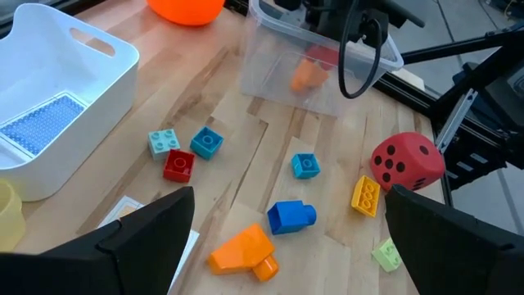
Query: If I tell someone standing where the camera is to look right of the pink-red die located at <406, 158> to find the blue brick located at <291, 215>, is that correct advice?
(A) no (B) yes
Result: (A)
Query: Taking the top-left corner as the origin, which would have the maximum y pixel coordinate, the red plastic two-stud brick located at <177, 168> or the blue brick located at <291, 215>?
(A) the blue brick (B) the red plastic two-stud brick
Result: (A)
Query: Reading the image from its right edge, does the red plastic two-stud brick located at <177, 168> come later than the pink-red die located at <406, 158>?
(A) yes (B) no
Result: (A)
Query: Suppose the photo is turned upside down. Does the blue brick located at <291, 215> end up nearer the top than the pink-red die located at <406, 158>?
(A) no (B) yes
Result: (B)
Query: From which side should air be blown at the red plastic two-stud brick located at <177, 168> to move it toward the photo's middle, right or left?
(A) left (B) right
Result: (A)
